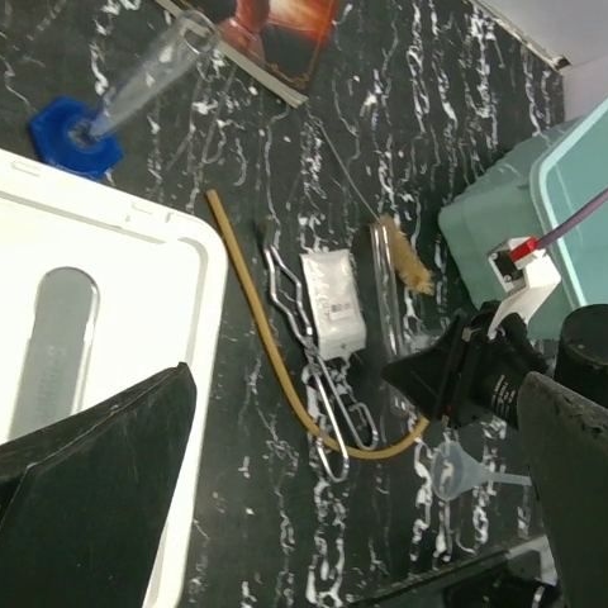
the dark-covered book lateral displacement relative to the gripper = left: 0.07 m
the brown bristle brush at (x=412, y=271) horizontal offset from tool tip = right: 0.06 m
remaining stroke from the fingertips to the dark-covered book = 0.41 m
